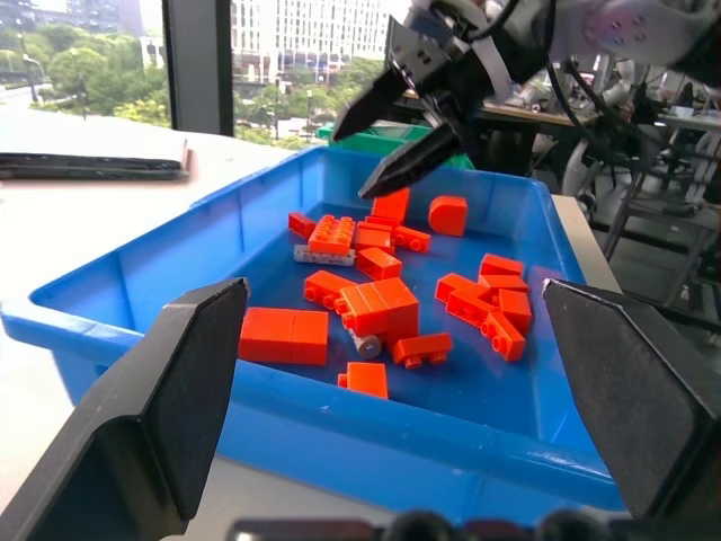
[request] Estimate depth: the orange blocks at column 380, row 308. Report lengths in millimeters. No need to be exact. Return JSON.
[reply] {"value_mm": 240}
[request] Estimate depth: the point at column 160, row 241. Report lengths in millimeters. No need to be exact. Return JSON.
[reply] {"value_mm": 238}
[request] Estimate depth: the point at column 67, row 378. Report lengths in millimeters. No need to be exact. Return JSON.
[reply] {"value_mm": 180}
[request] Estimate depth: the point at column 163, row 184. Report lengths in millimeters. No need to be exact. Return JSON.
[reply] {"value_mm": 511}
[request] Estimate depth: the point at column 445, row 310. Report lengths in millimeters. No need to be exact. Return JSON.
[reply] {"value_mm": 301}
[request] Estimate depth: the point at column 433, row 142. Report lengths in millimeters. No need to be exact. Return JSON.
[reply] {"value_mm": 302}
